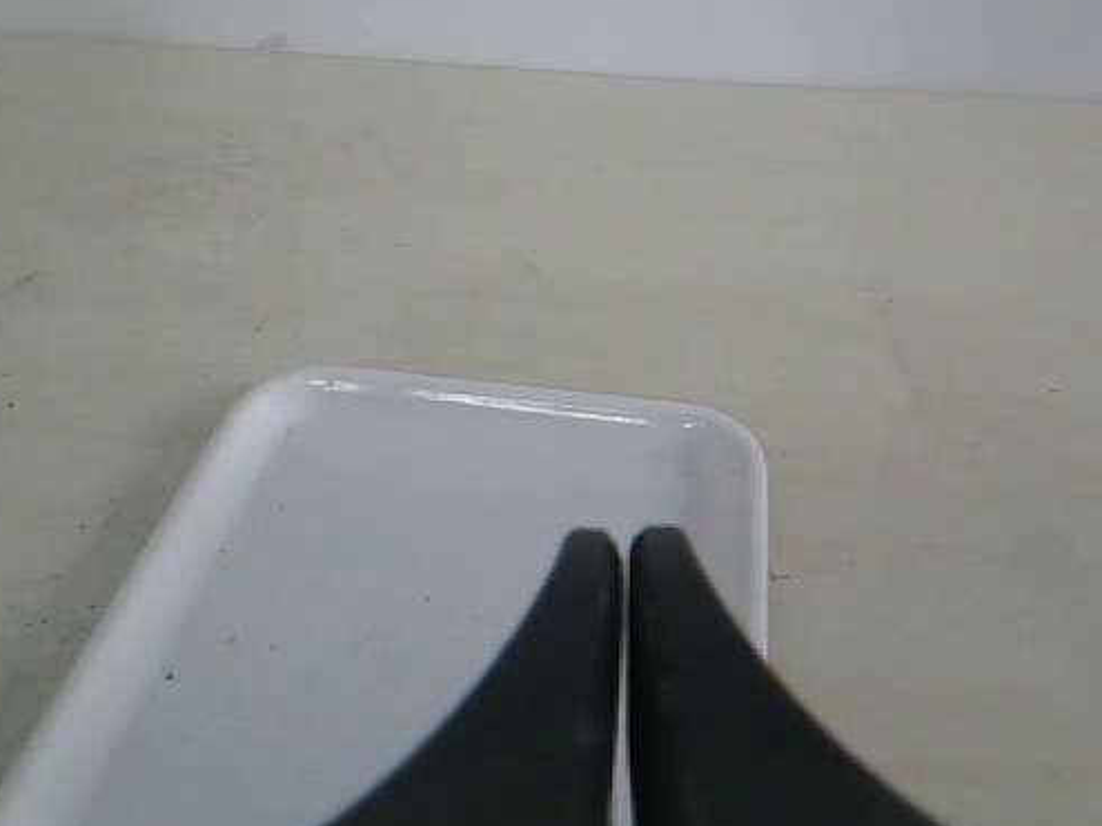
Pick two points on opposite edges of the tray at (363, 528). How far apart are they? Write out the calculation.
Actual size ≈ 23.4 cm
Edges: (43, 722), (730, 420)
Apparent size = √((730 - 43)² + (722 - 420)²) = 750 px
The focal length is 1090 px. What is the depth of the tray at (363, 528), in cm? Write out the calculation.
Depth = focal length · actual size / apparent size = 1090 · 23.4 / 750 = 34.0 cm
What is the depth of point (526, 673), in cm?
8.5
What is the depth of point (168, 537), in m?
0.35
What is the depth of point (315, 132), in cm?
59.5
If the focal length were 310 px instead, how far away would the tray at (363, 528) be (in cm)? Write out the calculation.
Depth = focal length · actual size / apparent size = 310 · 23.4 / 750 = 9.7 cm
